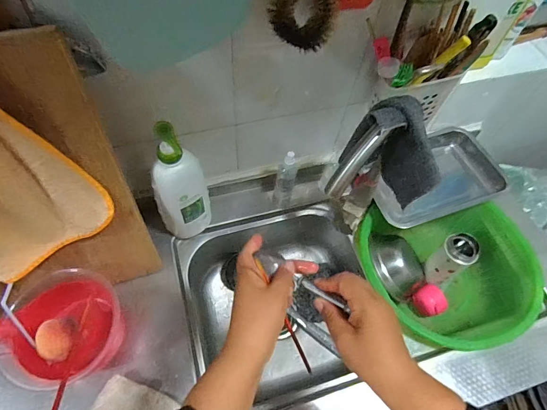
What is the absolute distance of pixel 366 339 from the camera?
35.4 centimetres

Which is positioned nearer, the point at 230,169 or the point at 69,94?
the point at 69,94

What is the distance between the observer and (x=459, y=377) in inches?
24.94

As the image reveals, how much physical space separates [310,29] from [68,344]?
0.573m

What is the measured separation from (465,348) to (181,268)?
0.563m

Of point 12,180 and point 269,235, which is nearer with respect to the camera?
point 12,180

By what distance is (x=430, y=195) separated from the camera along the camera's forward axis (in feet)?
2.769

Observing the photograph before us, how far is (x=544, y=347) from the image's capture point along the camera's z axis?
2.214 feet

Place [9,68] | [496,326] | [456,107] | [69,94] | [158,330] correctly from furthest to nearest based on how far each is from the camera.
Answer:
[456,107], [496,326], [158,330], [69,94], [9,68]

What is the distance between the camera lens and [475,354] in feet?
2.126

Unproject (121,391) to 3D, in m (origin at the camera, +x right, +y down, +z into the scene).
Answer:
(-0.234, 0.286, 0.540)

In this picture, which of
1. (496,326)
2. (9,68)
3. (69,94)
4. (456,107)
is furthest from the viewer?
(456,107)

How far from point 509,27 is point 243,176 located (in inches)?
22.99

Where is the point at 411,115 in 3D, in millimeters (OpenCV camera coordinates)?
(168, -109, 429)

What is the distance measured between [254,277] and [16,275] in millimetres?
376

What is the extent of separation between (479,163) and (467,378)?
1.522 ft

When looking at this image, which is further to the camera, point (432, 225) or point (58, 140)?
point (432, 225)

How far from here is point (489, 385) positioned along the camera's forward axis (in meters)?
0.625

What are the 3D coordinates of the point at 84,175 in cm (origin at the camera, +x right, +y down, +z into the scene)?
(-25.3, -3.9, 47.2)

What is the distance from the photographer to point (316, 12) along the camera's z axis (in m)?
0.426

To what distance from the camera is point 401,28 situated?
0.489m

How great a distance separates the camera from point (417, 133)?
1.409 feet

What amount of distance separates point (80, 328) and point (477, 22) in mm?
788
